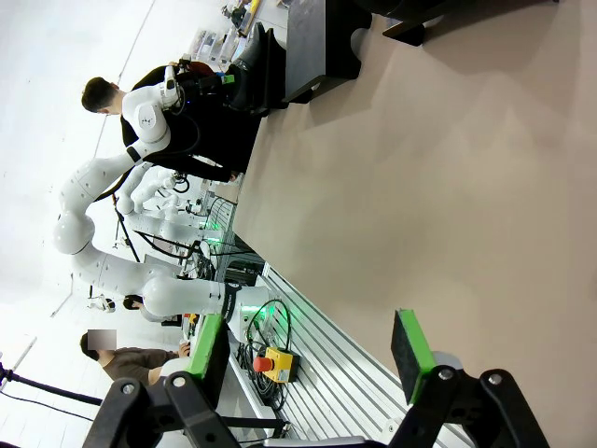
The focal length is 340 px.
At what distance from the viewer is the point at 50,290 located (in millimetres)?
4510

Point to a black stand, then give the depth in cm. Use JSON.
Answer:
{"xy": [322, 42], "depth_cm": 52.7}

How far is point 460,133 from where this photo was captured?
0.308m

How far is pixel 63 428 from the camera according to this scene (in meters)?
2.149

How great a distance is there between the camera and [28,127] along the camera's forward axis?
393.3cm

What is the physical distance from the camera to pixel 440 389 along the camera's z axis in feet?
0.276

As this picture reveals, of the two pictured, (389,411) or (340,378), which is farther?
(340,378)

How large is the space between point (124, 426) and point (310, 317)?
0.749m

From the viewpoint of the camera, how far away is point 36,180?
413.9 cm

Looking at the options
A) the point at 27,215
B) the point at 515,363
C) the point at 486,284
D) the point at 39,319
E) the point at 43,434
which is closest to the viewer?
the point at 515,363

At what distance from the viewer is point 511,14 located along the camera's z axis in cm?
24.8

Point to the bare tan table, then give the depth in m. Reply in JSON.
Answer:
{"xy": [448, 187], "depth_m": 0.313}

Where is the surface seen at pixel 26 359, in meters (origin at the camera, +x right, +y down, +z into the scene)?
(-3.107, 1.472, 2.737)

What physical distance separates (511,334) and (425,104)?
0.913 feet

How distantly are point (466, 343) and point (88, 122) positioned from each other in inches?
219.89

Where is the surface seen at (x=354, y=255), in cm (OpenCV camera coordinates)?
(7.4, 3.3, 44.2)

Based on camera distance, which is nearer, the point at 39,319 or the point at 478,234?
the point at 478,234

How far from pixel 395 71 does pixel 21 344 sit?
14.975ft

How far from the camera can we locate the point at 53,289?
4.527m
